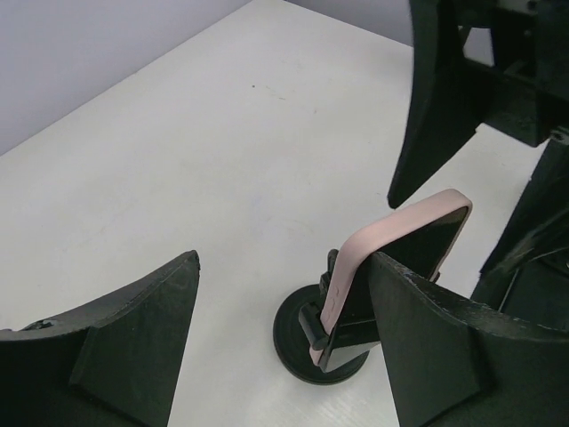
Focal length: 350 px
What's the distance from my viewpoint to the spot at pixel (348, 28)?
75.6 cm
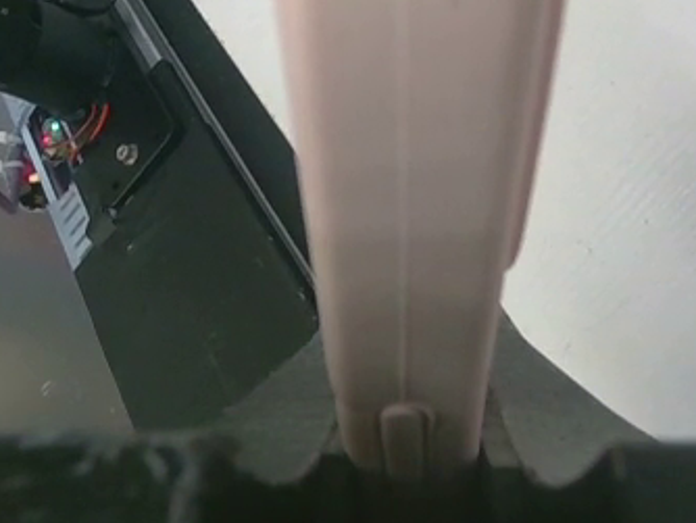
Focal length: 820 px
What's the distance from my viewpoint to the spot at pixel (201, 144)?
47.2 cm
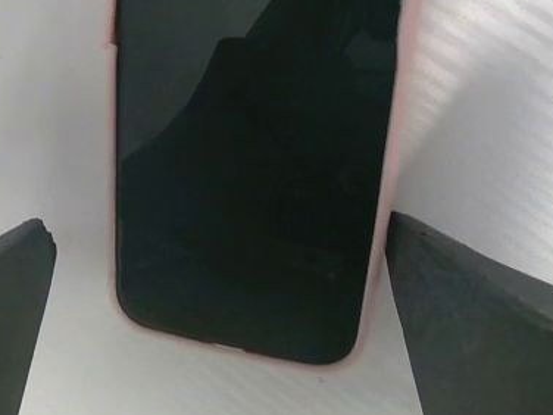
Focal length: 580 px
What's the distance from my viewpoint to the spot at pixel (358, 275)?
15.2 cm
